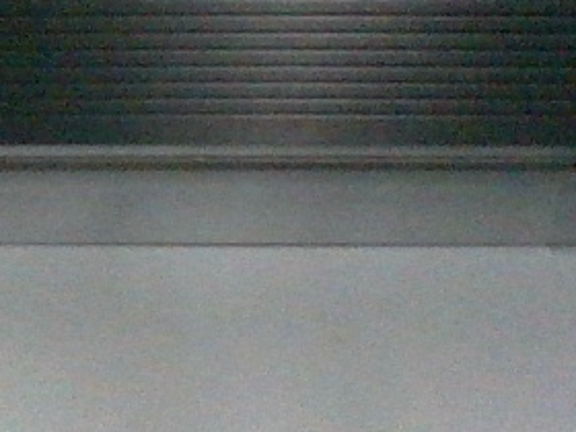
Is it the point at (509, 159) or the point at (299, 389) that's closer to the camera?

point at (299, 389)

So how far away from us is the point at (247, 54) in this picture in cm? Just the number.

105.6

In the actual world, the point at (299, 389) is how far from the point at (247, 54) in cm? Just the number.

42.2

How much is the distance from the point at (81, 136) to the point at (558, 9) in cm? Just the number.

61.8

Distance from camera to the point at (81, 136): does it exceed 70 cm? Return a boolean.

True

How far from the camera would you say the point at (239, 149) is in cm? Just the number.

112.1

